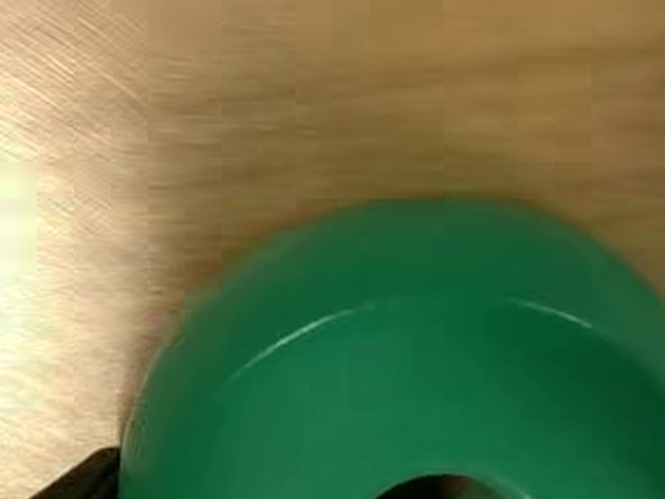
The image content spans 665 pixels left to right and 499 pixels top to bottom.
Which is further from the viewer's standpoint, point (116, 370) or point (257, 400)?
point (116, 370)

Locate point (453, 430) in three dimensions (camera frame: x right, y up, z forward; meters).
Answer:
(0.010, -0.015, 0.076)

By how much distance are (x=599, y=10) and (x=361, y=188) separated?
30 mm

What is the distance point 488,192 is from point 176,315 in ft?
0.12

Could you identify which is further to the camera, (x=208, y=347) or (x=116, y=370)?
(x=116, y=370)

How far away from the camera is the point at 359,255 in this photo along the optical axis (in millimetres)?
78

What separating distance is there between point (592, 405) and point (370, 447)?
0.063 feet

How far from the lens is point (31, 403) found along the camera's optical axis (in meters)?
0.10

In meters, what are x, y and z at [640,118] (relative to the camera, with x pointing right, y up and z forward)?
(0.032, 0.013, 0.089)

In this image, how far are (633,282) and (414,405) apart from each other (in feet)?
0.08

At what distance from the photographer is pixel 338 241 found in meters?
0.08

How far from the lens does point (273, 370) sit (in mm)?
75

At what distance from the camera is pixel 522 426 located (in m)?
0.08

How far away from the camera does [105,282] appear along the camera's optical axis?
0.316ft

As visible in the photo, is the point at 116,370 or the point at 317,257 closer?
the point at 317,257

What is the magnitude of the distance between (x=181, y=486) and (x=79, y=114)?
0.04 metres

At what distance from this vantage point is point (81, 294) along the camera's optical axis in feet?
0.32

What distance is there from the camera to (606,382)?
0.248 feet

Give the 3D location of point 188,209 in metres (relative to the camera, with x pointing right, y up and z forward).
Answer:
(-0.014, 0.004, 0.093)

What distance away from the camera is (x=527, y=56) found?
0.09 metres
